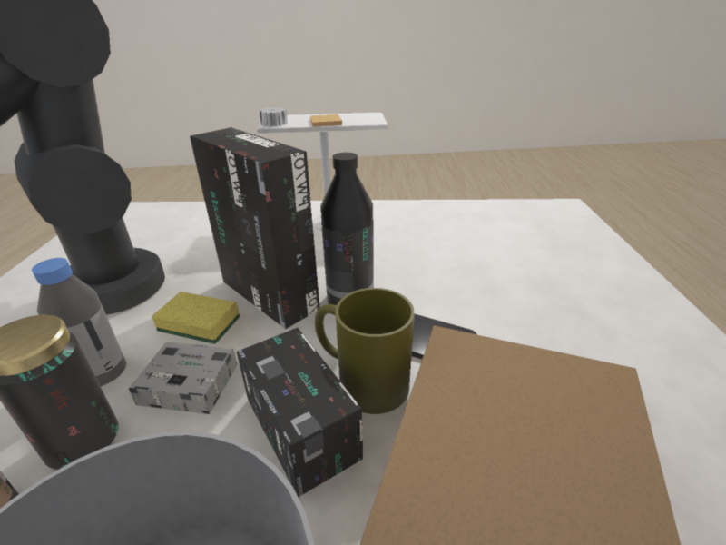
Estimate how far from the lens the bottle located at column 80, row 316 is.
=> 424 millimetres
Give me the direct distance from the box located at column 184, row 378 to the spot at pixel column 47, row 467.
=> 135 millimetres
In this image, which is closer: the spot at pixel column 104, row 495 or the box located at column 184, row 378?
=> The spot at pixel column 104, row 495
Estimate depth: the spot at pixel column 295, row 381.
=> 376 millimetres
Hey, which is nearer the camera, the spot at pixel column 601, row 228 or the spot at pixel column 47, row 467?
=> The spot at pixel column 47, row 467
